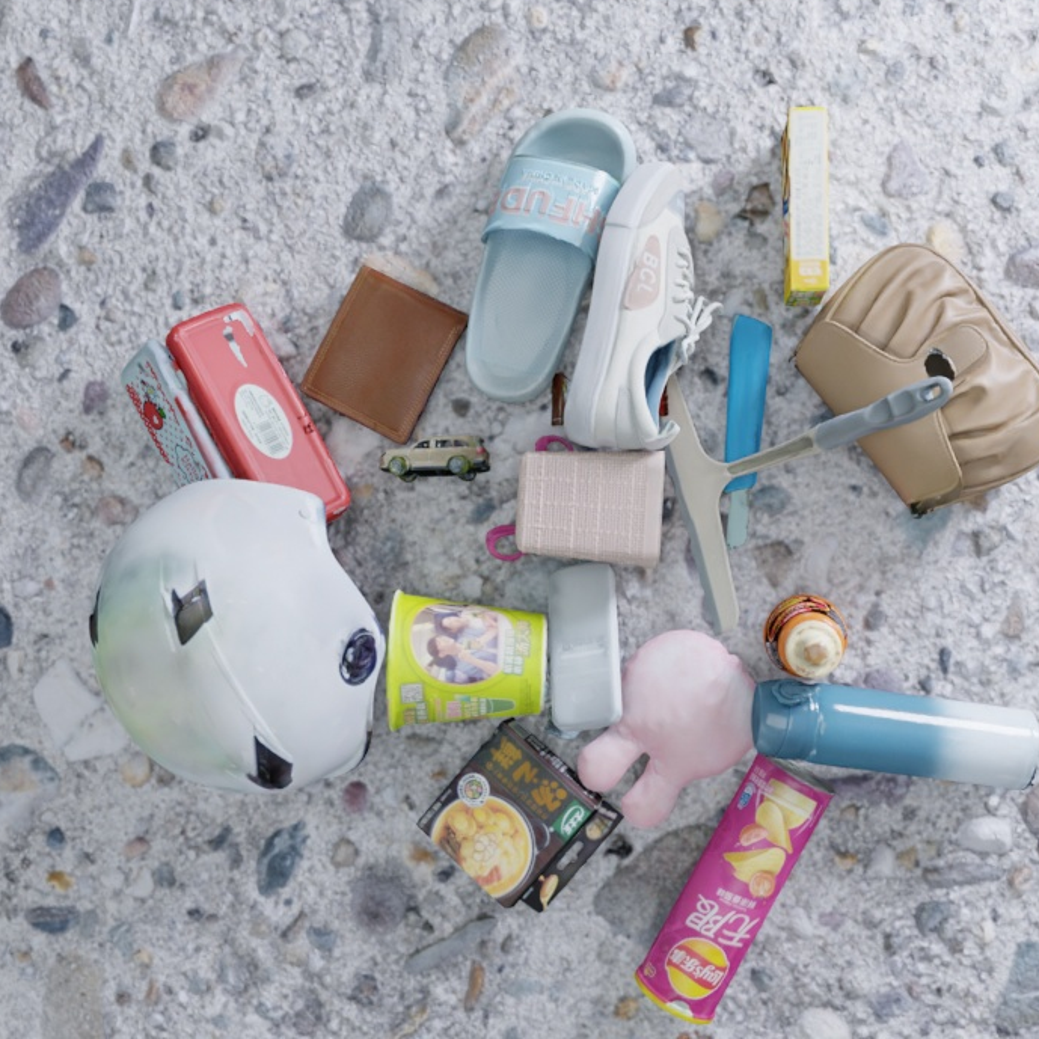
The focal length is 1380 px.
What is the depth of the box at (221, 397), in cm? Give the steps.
Edge pixels: (215, 308), (332, 520)
Real size parallel to the image plane ≈ 20.1 cm
Size in the image = √((332 − 215)² + (520 − 308)²) = 242 px
Depth = focal length × real size / size in the image = 1380 × 20.1 / 242 = 114.6 cm
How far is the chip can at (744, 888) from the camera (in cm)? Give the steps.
Edge pixels: (795, 774), (667, 1013)
Real size parallel to the image plane ≈ 21.5 cm
Size in the image = √((795 − 667)² + (1013 − 774)²) = 271 px
Depth = focal length × real size / size in the image = 1380 × 21.5 / 271 = 109.5 cm
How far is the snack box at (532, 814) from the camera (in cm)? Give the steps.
Edge pixels: (459, 769), (577, 873)
Real size parallel to the image plane ≈ 12.8 cm
Size in the image = √((577 − 459)² + (873 − 769)²) = 157 px
Depth = focal length × real size / size in the image = 1380 × 12.8 / 157 = 112.5 cm
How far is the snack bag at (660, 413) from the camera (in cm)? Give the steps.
Edge pixels: (551, 399), (668, 399)
Real size parallel to the image plane ≈ 9.5 cm
Size in the image = 668 − 551 = 117 px
Depth = focal length × real size / size in the image = 1380 × 9.5 / 117 = 112.1 cm
